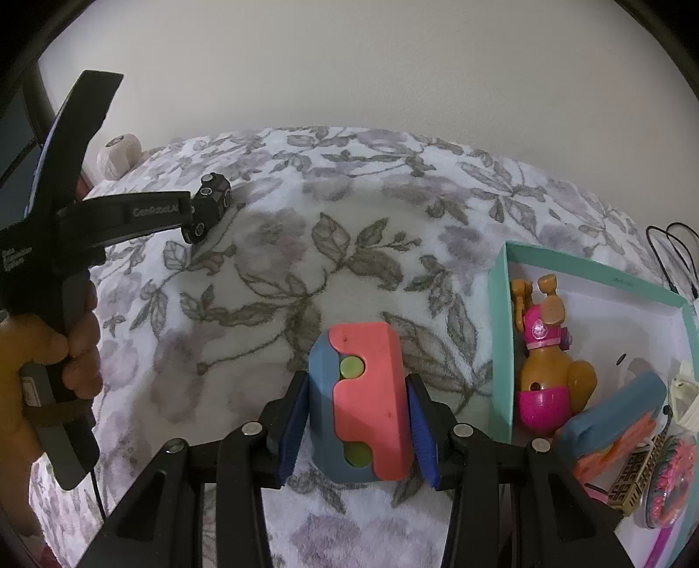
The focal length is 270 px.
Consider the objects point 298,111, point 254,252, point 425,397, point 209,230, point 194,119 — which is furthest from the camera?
point 194,119

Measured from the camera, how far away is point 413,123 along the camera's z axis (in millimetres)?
273

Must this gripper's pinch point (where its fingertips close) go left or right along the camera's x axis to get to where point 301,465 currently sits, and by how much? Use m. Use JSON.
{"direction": "left", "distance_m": 0.027}

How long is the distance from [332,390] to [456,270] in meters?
0.108

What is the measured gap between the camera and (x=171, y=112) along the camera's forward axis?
35.6 cm

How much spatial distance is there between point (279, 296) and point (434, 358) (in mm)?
99

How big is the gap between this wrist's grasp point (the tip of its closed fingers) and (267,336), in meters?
0.059

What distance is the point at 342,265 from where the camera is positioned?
17.0cm

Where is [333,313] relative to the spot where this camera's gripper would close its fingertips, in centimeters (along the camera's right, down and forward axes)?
(-1.3, -3.3, 2.4)

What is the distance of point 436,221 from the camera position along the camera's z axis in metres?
0.183

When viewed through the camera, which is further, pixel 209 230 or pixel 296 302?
pixel 209 230

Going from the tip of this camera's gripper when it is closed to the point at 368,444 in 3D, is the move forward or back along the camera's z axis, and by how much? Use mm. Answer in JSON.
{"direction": "back", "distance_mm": 33}

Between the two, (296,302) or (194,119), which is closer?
(296,302)

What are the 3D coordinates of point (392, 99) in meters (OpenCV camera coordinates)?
(0.047, -0.259, 0.258)

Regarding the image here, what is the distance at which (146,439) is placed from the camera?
0.386 feet

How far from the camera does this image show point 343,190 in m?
0.209

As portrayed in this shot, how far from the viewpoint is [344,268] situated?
169mm

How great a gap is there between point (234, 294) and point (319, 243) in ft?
0.222

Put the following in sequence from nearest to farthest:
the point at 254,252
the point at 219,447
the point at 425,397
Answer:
the point at 219,447, the point at 425,397, the point at 254,252

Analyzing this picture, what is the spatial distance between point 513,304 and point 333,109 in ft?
1.106

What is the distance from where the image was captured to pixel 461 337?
0.457 feet

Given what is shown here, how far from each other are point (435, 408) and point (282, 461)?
5.6 centimetres

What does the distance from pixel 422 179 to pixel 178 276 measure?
8.73 inches

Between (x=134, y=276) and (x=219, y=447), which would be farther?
(x=134, y=276)

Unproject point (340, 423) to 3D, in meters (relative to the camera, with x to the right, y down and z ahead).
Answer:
(-0.006, 0.046, 0.100)

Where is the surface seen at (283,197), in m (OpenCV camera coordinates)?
(-0.062, -0.096, 0.214)

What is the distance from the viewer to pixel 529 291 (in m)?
0.117
